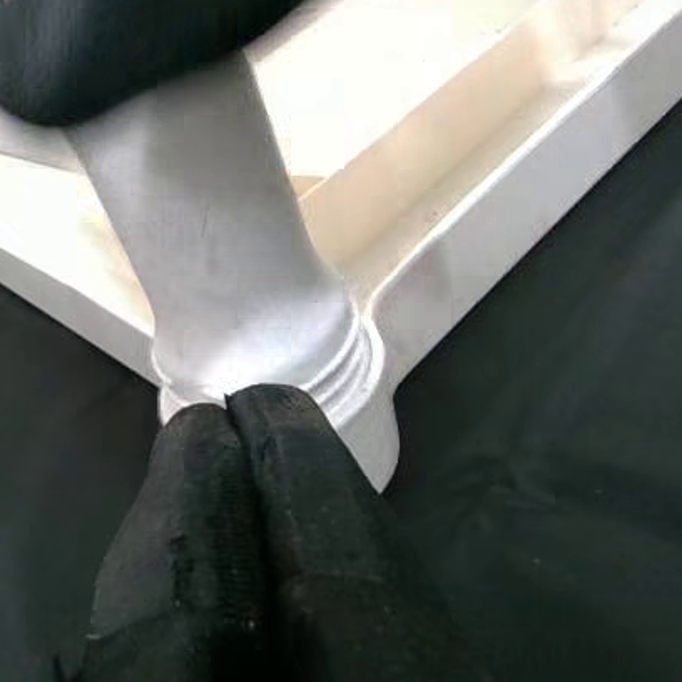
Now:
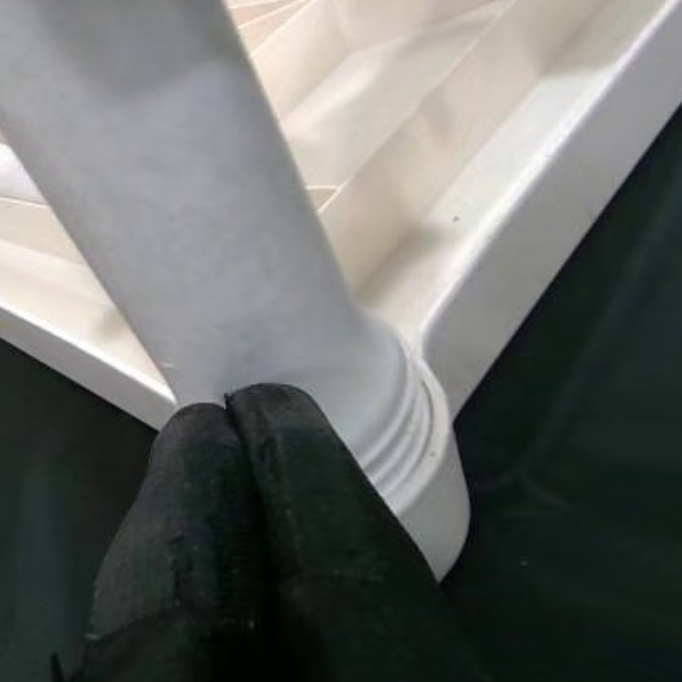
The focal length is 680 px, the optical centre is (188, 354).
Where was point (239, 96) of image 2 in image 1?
moved
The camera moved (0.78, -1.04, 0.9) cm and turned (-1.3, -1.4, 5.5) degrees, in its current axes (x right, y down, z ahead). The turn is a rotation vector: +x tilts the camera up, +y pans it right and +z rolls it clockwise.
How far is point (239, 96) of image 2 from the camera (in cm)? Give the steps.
Same point in image 1: it moved, so can't triangulate
Depth by eye ≈ 9.1 cm
